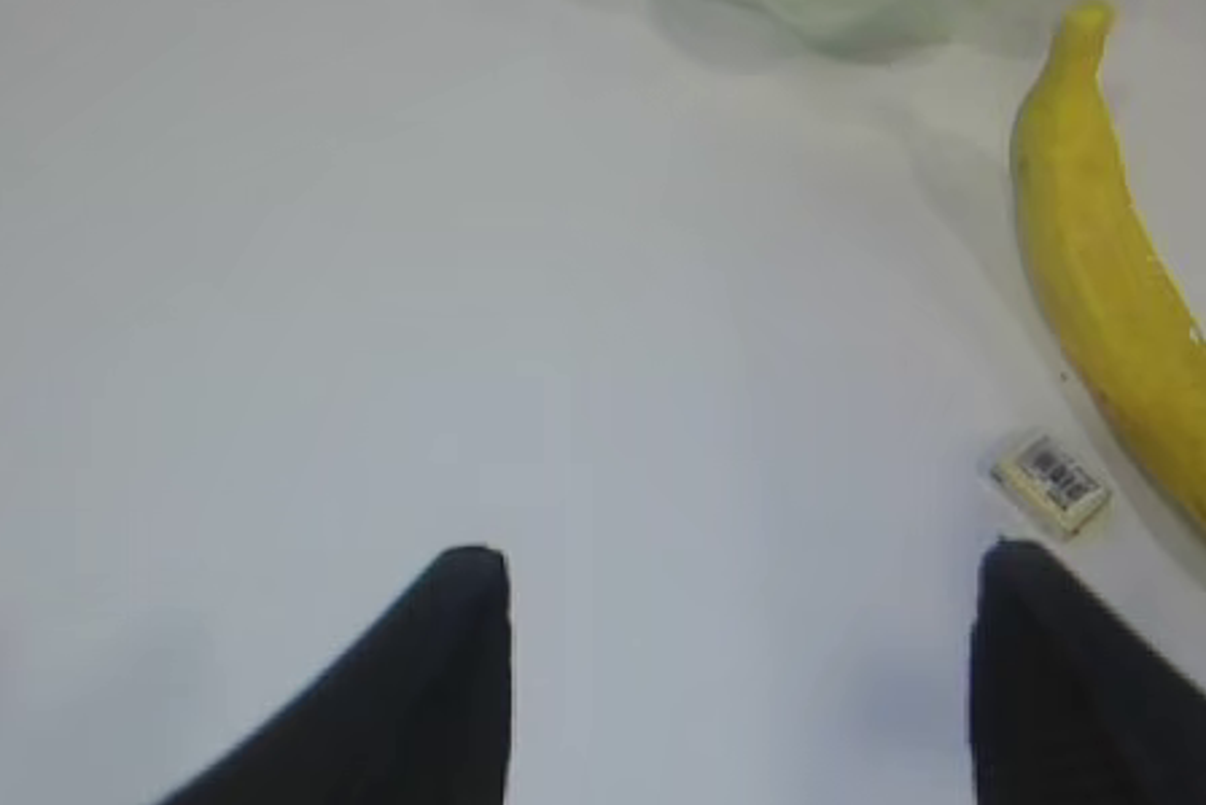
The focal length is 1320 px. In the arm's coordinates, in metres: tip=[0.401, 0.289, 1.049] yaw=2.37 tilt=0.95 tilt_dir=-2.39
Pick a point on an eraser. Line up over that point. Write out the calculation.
Eraser: at (1056, 480)
Spot straight below the gripper: below the image
Error right in the image ≈ 0.122 m
Error up in the image ≈ 0.144 m
Image right, in the arm's axes = (cos(yaw), sin(yaw)) = (cos(2.37), sin(2.37)) = (-0.717, 0.697)
Image up, in the arm's axes = (-sin(yaw), cos(yaw)) = (-0.697, -0.717)
Move = error right * image right + error up * image up = 0.122 * (-0.717, 0.697) + 0.144 * (-0.697, -0.717) = (-0.188, -0.018) m
Goal = tip + move = (0.401, 0.289) + (-0.188, -0.018) = (0.213, 0.271) m
Length of the move = sqrt((-0.188)^2 + (-0.018)^2) = 0.189 m
Lined up to begin with (within 0.02 m)? 0.189 >= 0.02, so no
